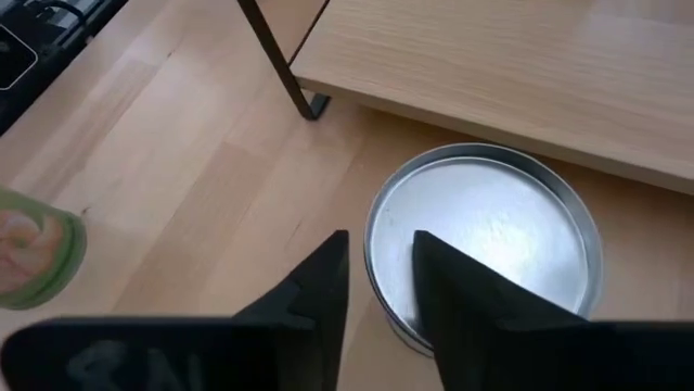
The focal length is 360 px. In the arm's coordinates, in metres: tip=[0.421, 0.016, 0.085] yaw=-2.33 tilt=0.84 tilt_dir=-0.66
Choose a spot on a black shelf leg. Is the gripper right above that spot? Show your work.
Black shelf leg: at (284, 65)
Spot straight below the gripper: (382, 256)
Offset right in the image ≈ -0.052 m
Offset up in the image ≈ 0.126 m
Image right, in the arm's axes = (cos(yaw), sin(yaw)) = (cos(-2.33), sin(-2.33)) = (-0.688, -0.725)
Image up, in the arm's axes = (-sin(yaw), cos(yaw)) = (0.725, -0.688)
Move = offset right × image right + offset up × image up = -0.052 × (-0.688, -0.725) + 0.126 × (0.725, -0.688) = (0.127, -0.049) m
New position = tip + move = (0.421, 0.016) + (0.127, -0.049) = (0.548, -0.033) m
Distance to move = √(0.127² + (-0.049)²) = 0.136 m
Lined up (within 0.02 m)? 0.136 ≥ 0.02, so no
